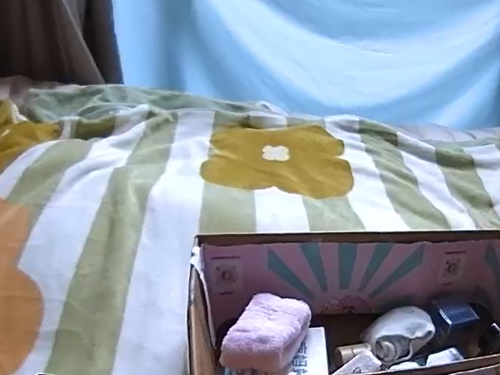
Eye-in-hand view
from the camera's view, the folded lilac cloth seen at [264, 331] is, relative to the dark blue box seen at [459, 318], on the left.
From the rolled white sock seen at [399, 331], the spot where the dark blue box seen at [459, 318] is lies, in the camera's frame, 2.7 inches right, 0.2 inches up and 1.0 inches forward.
